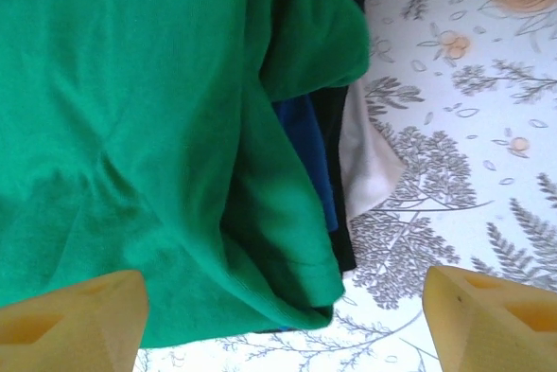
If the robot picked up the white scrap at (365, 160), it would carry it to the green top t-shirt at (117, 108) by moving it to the left in the frame.
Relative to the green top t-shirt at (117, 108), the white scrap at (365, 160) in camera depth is farther.
